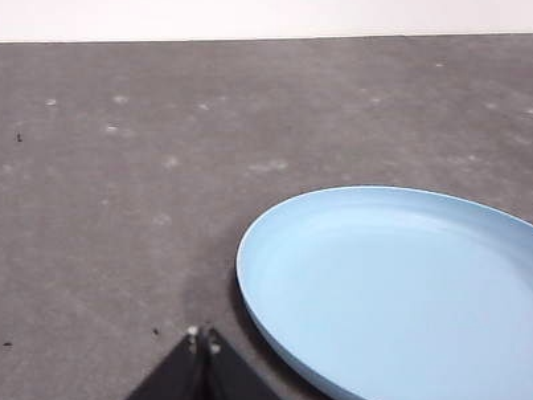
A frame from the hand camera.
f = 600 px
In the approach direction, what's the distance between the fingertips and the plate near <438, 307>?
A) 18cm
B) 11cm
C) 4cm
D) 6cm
A
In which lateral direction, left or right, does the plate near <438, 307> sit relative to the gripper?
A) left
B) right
B
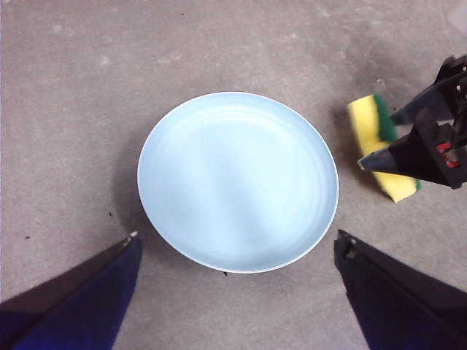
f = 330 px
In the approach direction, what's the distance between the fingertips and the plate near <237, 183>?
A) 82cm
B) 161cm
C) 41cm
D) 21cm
D
